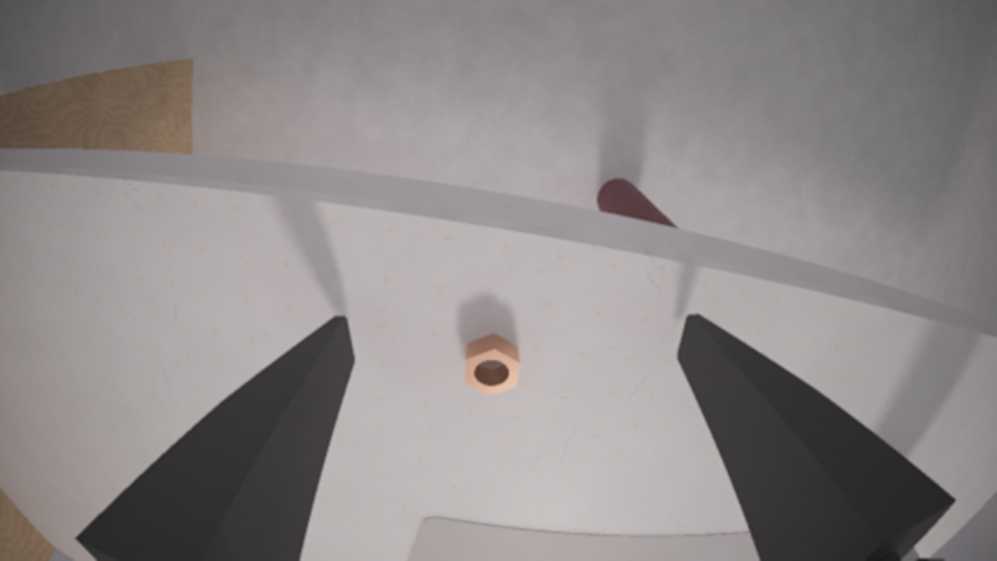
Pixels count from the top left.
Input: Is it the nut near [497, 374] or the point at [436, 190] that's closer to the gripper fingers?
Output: The nut near [497, 374].
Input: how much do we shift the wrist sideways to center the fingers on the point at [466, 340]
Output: Left by 16 millimetres.
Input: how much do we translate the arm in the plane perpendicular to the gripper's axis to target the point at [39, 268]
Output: Left by 212 millimetres / up by 24 millimetres.
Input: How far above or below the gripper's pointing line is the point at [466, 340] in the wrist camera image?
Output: Down by 4 millimetres.
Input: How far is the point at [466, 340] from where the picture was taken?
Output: 134 millimetres.
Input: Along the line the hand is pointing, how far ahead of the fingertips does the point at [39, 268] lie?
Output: 7 millimetres.
